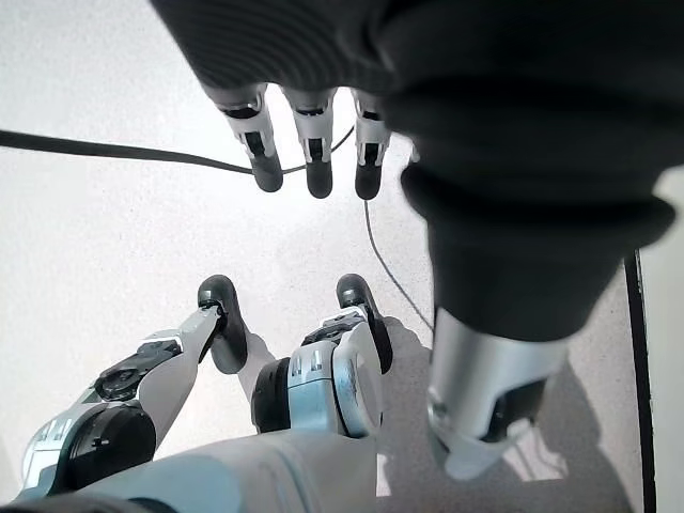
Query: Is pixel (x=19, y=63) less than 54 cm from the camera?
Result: No
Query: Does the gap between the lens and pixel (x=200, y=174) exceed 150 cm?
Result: No
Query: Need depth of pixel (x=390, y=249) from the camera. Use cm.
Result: 60.0
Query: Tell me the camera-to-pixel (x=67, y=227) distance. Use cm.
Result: 70.4
